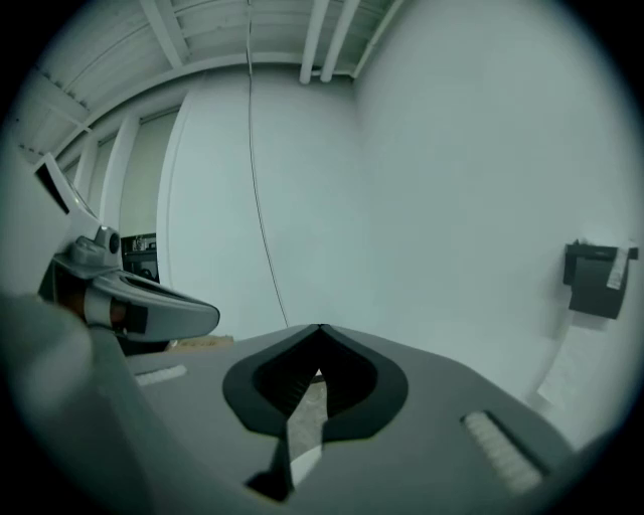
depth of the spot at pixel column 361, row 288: 1091mm
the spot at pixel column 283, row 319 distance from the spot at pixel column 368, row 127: 1521mm
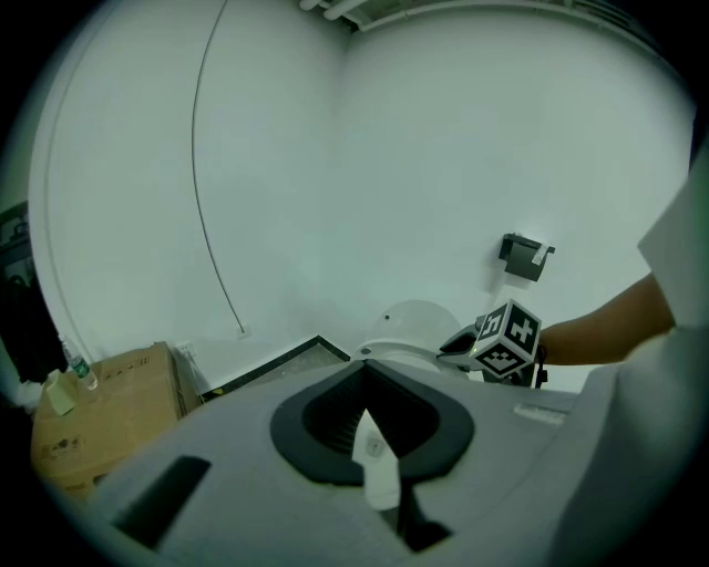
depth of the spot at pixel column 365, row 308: 1029mm
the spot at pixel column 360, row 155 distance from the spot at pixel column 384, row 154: 157mm
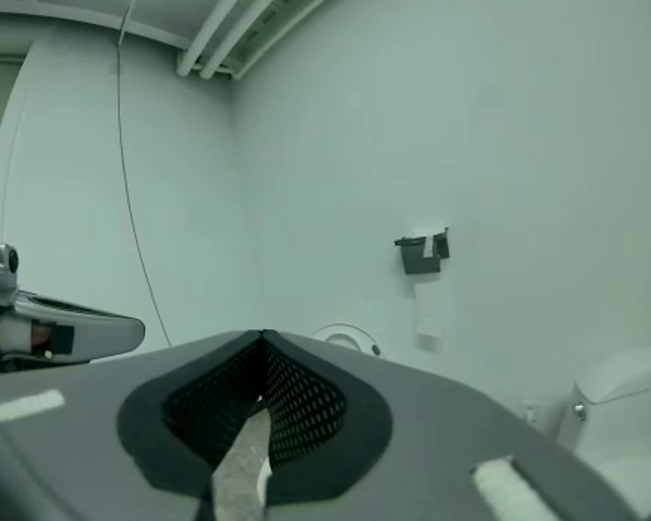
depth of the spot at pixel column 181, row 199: 1138mm
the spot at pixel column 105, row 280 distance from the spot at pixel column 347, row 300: 1222mm
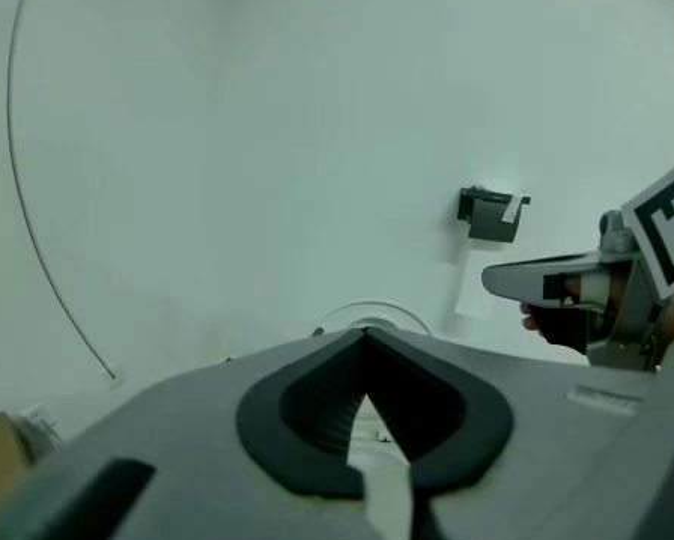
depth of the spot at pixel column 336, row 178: 706mm
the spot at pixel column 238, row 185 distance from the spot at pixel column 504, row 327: 1143mm
